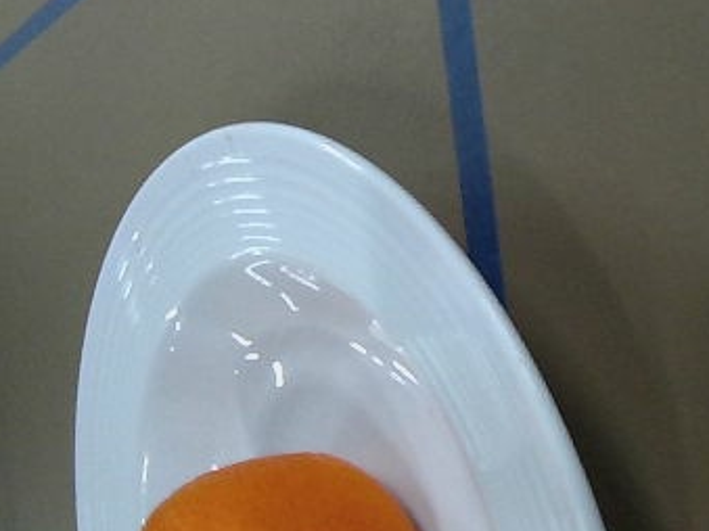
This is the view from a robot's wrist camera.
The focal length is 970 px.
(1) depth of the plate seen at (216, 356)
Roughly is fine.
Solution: That's 26 cm.
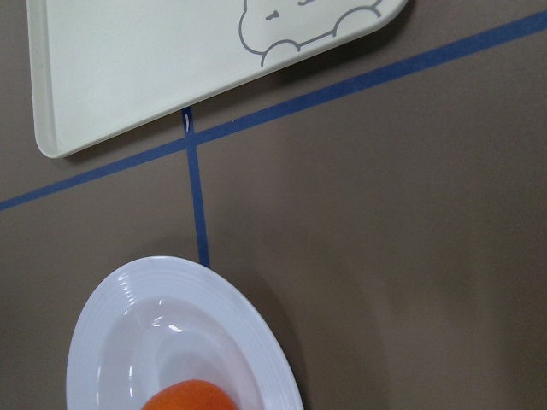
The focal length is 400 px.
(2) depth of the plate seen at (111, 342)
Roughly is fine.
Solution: That's 32 cm.
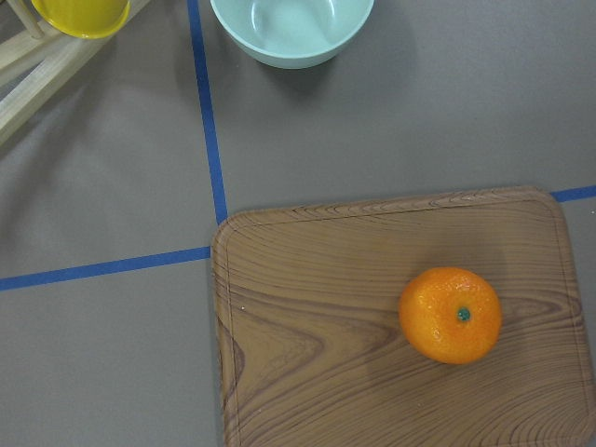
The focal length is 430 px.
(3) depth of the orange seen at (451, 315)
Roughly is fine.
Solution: That's 30 cm.
